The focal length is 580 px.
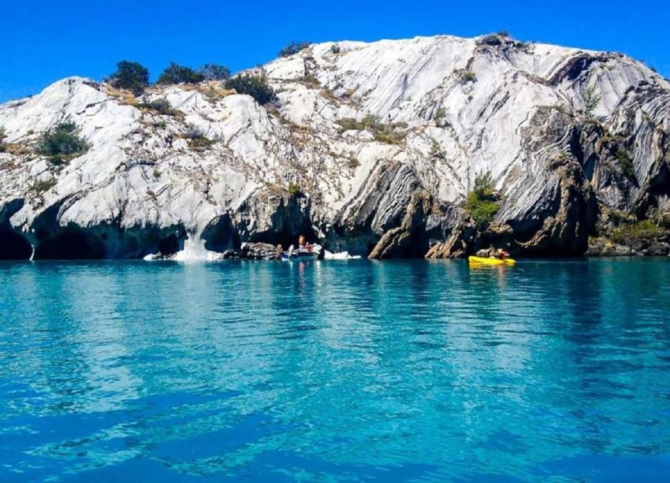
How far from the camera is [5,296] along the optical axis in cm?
3338

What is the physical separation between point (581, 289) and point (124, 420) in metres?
30.5

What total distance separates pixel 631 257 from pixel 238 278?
174 feet

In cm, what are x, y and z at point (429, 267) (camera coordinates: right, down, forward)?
(949, 262, 5856)

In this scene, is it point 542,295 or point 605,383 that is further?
point 542,295

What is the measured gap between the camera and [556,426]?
11.4 meters

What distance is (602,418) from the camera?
1180 cm

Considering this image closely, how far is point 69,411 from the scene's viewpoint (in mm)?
12391

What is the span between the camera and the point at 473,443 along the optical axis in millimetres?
10672

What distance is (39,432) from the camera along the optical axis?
11211mm

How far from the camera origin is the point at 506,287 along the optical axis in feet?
126

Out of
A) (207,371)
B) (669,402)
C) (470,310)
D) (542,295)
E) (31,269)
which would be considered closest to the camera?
(669,402)

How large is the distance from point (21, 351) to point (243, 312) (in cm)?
1050

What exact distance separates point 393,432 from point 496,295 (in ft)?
79.1

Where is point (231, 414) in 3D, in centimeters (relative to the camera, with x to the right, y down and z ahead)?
(-218, 364, 1220)

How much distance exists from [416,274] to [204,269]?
21.6 m

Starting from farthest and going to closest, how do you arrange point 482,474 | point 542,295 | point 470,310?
point 542,295, point 470,310, point 482,474

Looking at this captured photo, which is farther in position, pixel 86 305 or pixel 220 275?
pixel 220 275

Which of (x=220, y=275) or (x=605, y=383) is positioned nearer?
(x=605, y=383)

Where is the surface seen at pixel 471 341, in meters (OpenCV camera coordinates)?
(4.66, 3.41, 19.78)

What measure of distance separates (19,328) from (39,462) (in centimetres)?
1478

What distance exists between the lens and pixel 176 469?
959cm

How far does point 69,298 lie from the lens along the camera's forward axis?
3256 cm
